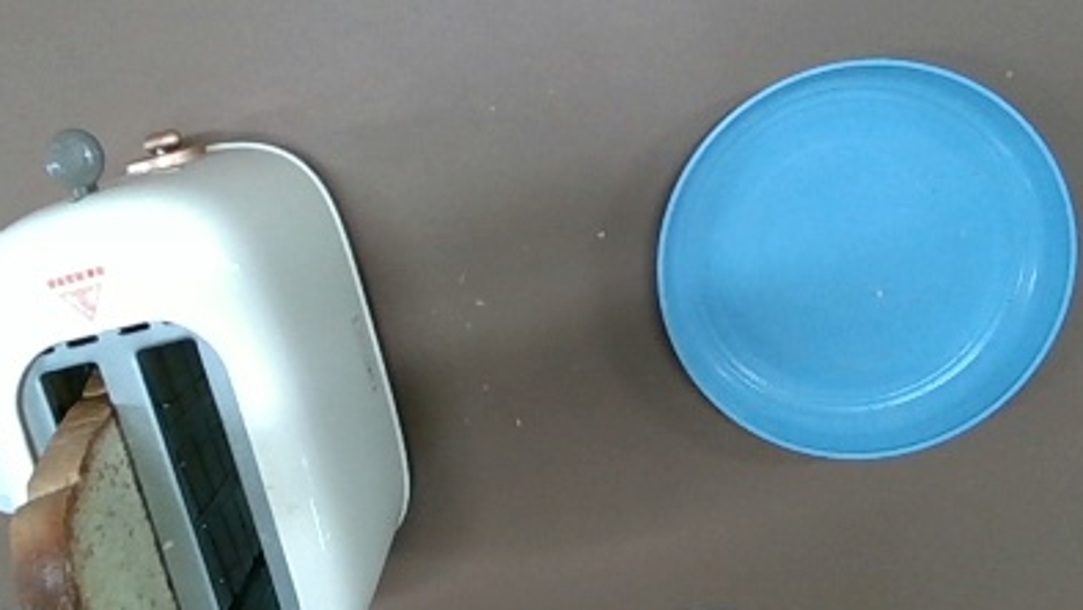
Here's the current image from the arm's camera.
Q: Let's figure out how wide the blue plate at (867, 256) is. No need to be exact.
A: 20 cm
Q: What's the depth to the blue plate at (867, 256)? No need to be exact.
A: 53 cm
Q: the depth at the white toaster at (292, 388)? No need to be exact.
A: 42 cm
